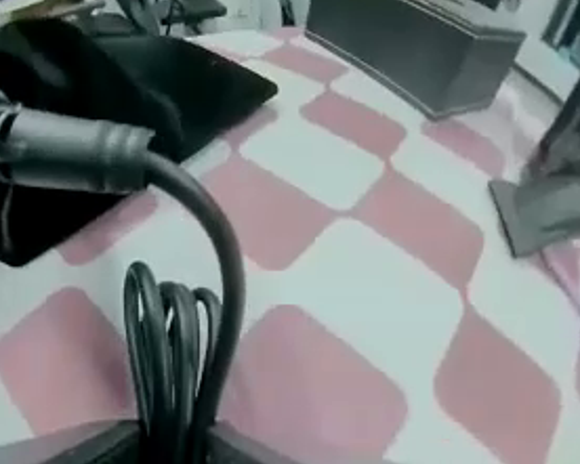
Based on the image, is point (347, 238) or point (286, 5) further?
point (286, 5)

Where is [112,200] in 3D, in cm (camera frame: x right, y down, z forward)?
(-10.9, -2.2, 17.8)

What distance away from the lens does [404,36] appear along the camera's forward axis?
0.292 meters

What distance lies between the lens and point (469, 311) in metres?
0.194

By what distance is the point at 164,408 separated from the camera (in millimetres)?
86

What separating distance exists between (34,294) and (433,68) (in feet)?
1.172

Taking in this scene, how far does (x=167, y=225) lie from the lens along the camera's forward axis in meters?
0.177

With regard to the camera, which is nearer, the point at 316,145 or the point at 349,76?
the point at 316,145

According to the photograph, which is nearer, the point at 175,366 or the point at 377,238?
the point at 175,366

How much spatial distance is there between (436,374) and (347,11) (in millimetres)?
349

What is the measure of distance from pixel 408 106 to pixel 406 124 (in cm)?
3.7

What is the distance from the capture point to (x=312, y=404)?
0.460 feet

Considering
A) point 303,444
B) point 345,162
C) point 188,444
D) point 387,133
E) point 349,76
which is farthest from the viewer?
point 349,76

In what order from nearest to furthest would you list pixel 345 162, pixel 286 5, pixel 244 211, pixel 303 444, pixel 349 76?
pixel 303 444 → pixel 244 211 → pixel 345 162 → pixel 349 76 → pixel 286 5

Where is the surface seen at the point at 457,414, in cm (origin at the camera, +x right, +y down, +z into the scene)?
(9.4, 9.1, 15.5)

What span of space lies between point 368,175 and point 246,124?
98mm

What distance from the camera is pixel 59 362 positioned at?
0.116m

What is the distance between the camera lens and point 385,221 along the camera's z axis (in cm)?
21.8

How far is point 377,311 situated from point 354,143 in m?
0.139

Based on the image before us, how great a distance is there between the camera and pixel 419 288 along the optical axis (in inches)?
7.63

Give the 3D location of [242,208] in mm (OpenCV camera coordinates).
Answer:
(-28, -14, 196)

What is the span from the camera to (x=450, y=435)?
5.81 inches
